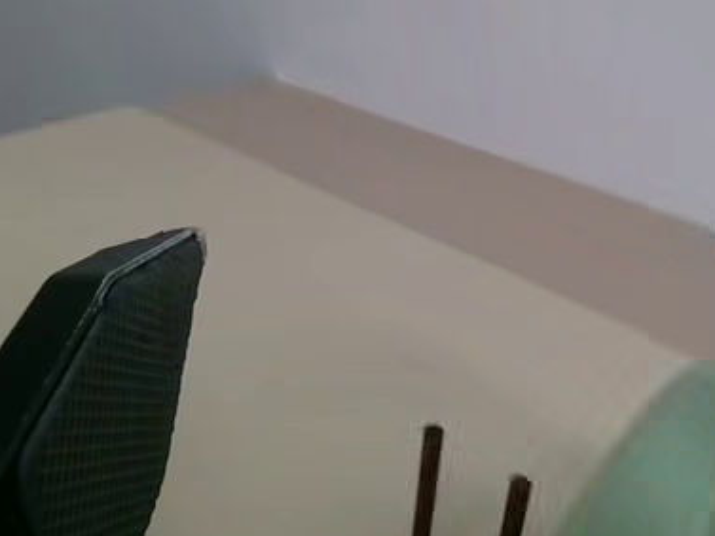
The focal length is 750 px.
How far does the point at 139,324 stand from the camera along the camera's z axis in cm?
8.1

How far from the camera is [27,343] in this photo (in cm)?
6.9

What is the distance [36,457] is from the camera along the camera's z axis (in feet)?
0.202

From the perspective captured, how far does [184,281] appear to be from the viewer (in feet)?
0.324

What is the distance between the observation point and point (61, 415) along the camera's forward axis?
0.065 metres

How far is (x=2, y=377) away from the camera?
65 millimetres
